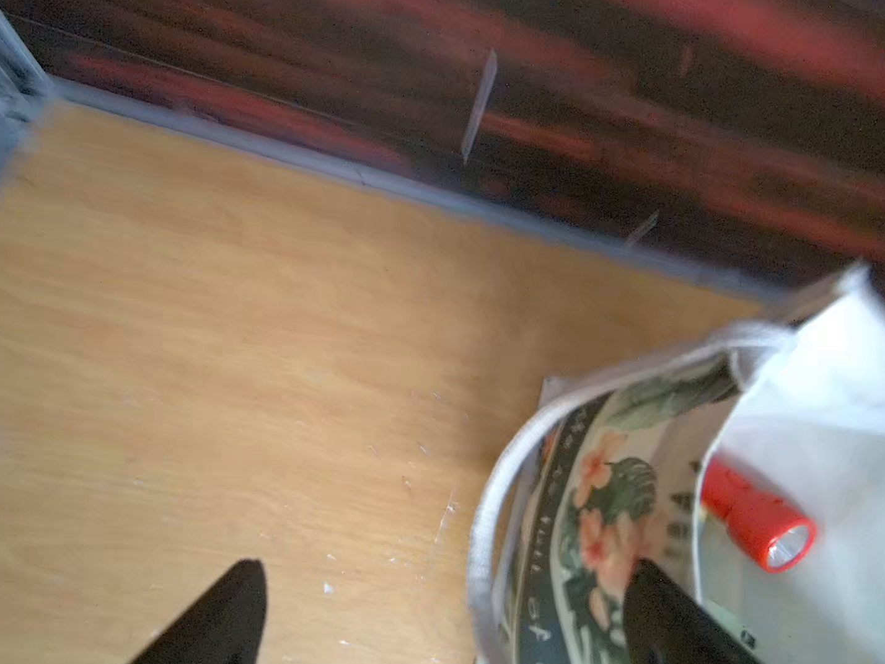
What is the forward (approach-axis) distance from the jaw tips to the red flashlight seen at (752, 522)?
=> About 14.5 centimetres.
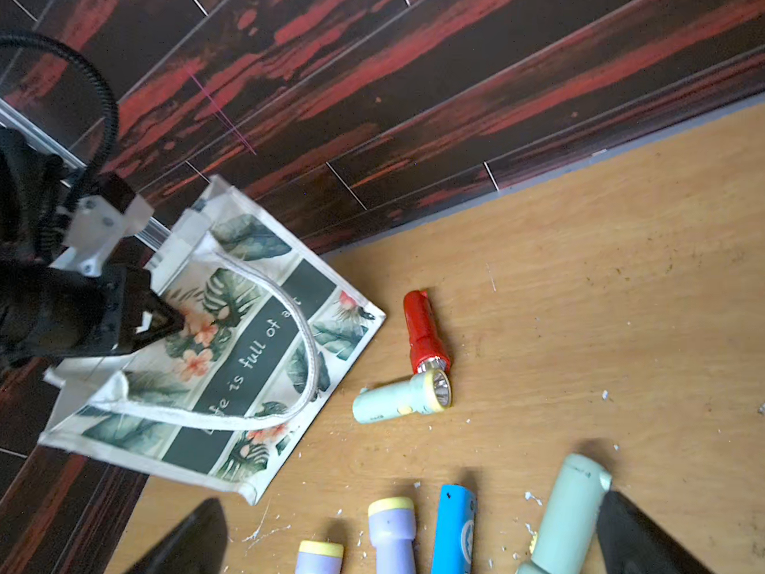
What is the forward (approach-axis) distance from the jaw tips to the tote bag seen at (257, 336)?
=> About 32.8 centimetres.
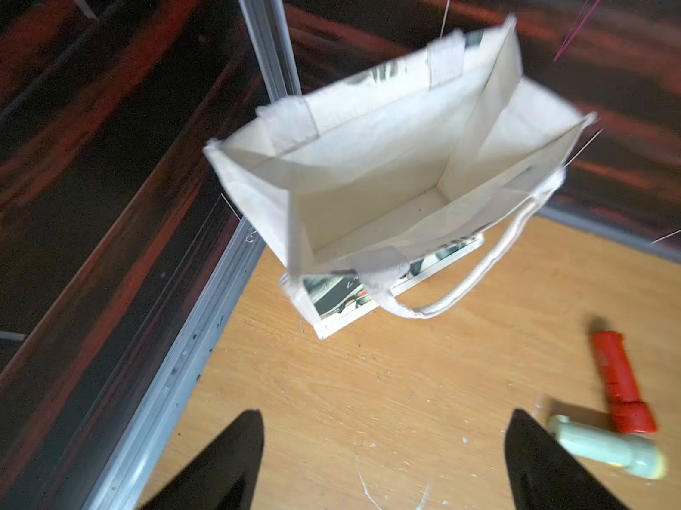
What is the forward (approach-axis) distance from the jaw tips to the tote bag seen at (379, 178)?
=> About 30.6 centimetres.
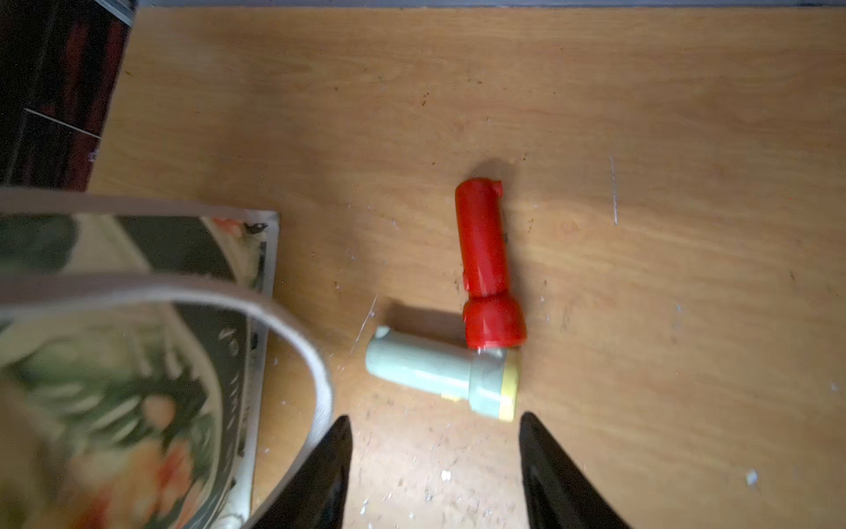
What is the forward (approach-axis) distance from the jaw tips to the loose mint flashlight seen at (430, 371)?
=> About 10.2 centimetres.
